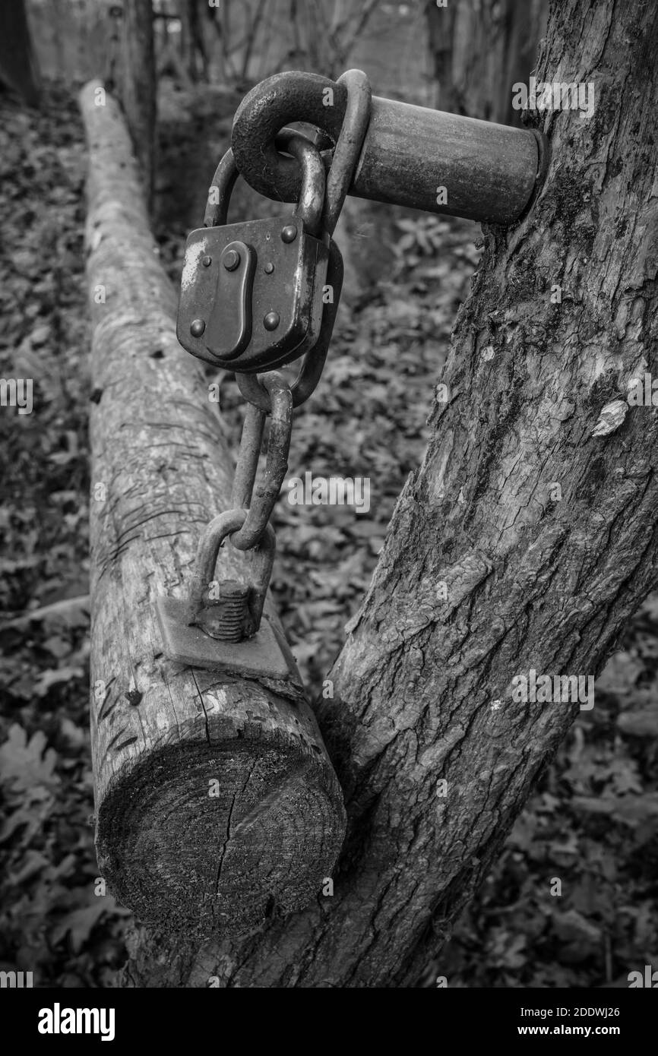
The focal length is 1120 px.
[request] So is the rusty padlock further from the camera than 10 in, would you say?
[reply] Yes
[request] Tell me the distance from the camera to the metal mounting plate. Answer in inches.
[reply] It's 24.1 in away.
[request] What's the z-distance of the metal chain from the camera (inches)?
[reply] Approximately 22.5 in.
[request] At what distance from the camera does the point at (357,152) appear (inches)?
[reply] Close to 20.8 in.
